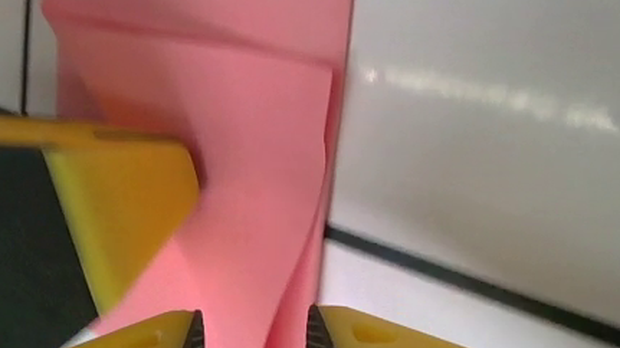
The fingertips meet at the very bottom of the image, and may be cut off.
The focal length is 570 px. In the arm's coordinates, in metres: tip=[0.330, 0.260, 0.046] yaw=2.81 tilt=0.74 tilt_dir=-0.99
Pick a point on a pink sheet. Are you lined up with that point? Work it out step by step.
Pink sheet: pixel (197, 0)
Where the gripper would land if lowered straight down: (349, 283)
Offset right in the picture ≈ -0.038 m
Offset up in the picture ≈ 0.063 m
Picture right, in the arm's axes = (cos(yaw), sin(yaw)) = (cos(2.81), sin(2.81)) = (-0.946, 0.326)
Picture up, in the arm's axes = (-sin(yaw), cos(yaw)) = (-0.326, -0.946)
Move = offset right * picture right + offset up * picture up = -0.038 * (-0.946, 0.326) + 0.063 * (-0.326, -0.946) = (0.015, -0.072) m
Target = tip + move = (0.330, 0.260) + (0.015, -0.072) = (0.345, 0.188) m
Distance to move = sqrt(0.015^2 + (-0.072)^2) = 0.074 m
Lined up (within 0.02 m)? 0.074 >= 0.02, so no
